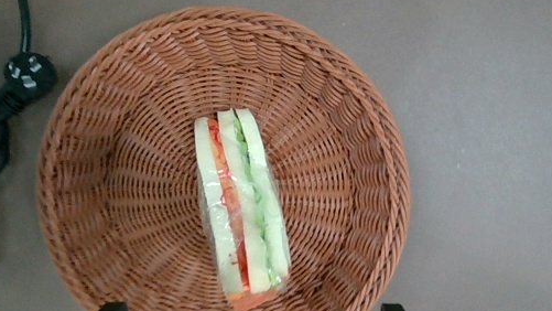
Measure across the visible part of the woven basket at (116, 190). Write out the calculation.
Real size ~ 28.8 cm
Edge pixels: (81, 69), (368, 309)
Size in pixels = sqrt((368 - 81)**2 + (309 - 69)**2) = 374 px
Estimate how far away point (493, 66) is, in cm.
36.6
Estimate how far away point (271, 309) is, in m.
0.39
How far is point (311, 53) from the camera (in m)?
0.31
